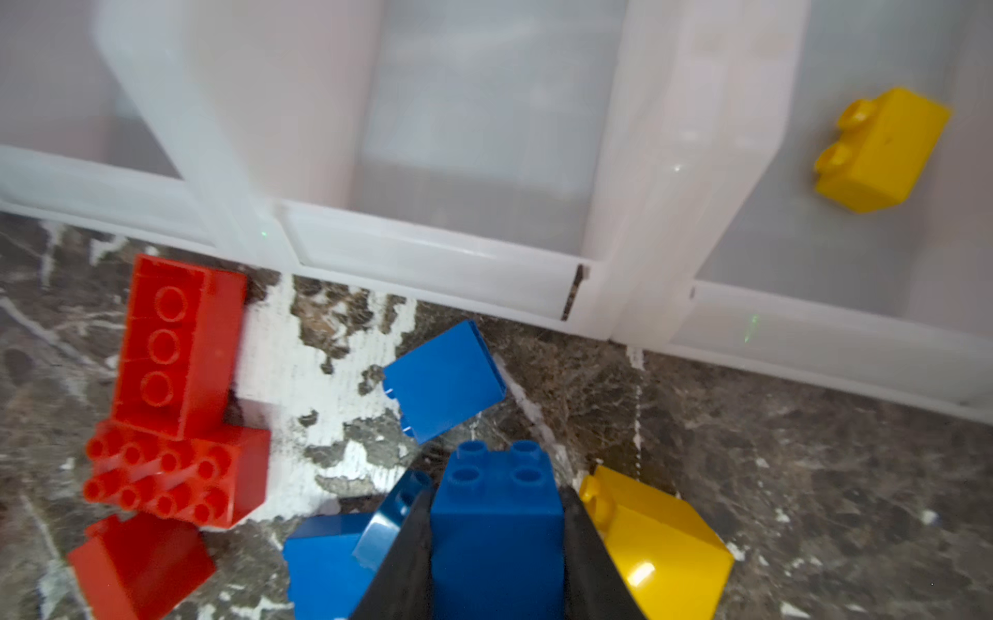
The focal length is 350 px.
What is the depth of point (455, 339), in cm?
13.3
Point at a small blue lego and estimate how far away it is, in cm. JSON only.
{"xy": [442, 382], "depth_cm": 13.4}
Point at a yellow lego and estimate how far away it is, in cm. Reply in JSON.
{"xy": [870, 166], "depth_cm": 11.6}
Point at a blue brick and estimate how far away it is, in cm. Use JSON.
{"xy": [498, 562], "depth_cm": 7.4}
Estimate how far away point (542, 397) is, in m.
0.15
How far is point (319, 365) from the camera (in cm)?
15.5
